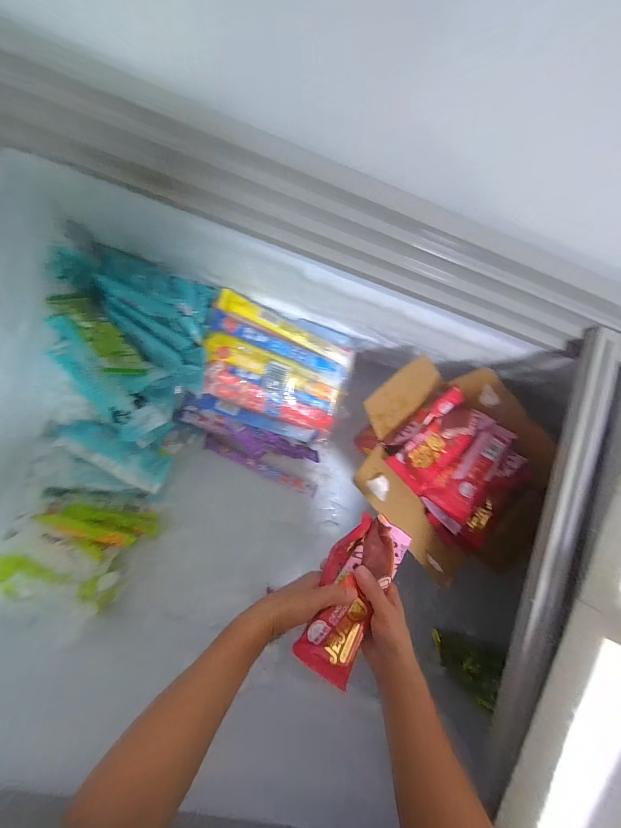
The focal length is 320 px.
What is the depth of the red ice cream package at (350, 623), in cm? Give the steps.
Opposite edges: (383, 517), (314, 672)
True size ≈ 21.6 cm
Size in the image = √((383 - 314)² + (672 - 517)²) = 170 px
Depth = focal length × true size / size in the image = 320 × 21.6 / 170 = 40.7 cm
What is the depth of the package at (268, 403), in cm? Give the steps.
Opposite edges: (205, 374), (332, 422)
True size ≈ 25.2 cm
Size in the image = √((332 - 205)² + (422 - 374)²) = 136 px
Depth = focal length × true size / size in the image = 320 × 25.2 / 136 = 59.3 cm
